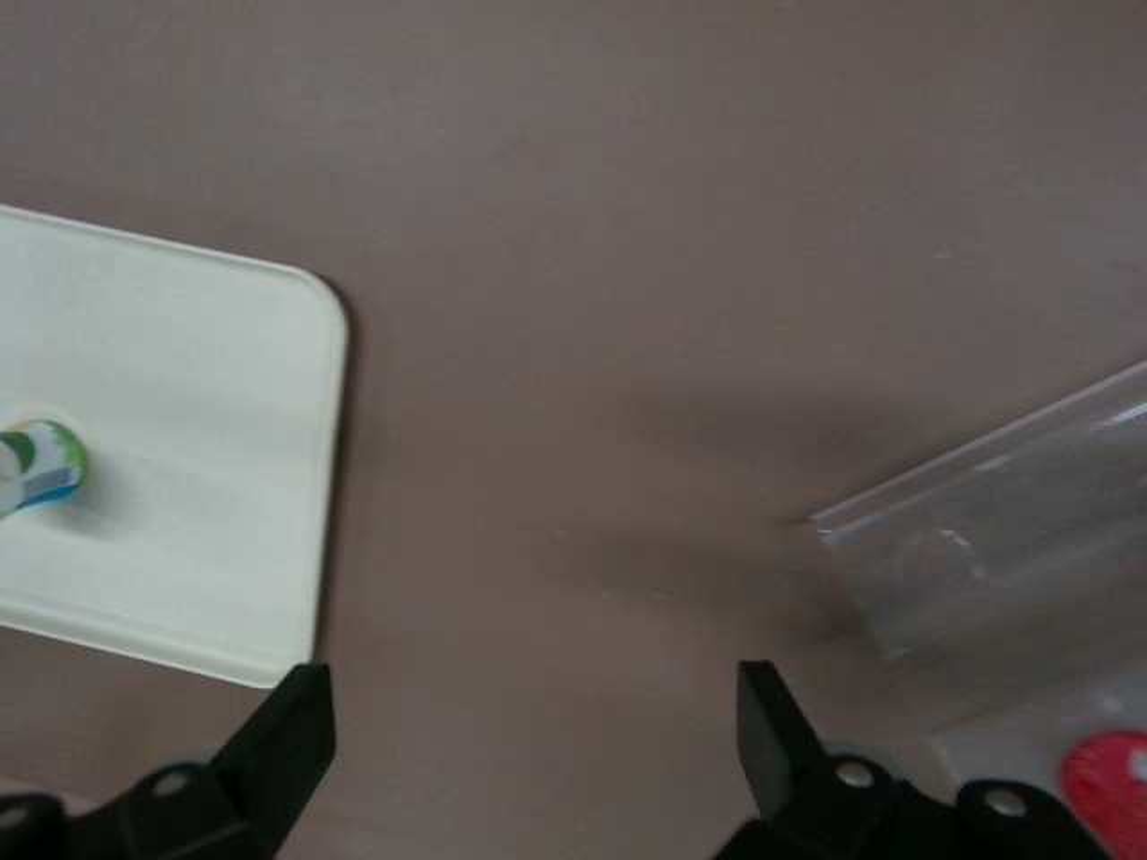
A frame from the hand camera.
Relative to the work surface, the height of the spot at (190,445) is 0 inches.
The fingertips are 9 inches off the work surface.
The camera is 15 inches above the work surface.
